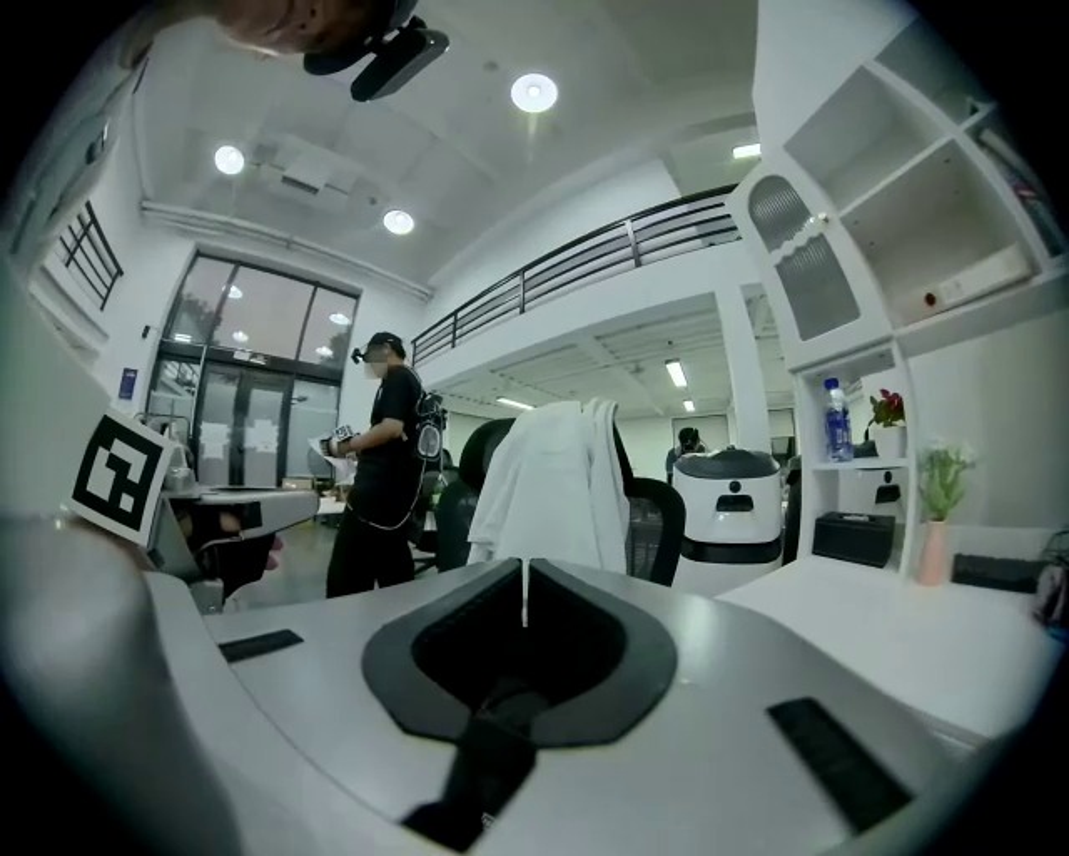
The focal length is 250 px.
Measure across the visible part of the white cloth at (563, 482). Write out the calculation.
True size ≈ 24.3 cm
Edges: (487, 477), (624, 486)
Size in the image = √((624 - 487)² + (486 - 477)²) = 137 px
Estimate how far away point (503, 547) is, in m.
0.380
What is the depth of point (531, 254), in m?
3.193
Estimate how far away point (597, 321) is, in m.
2.327
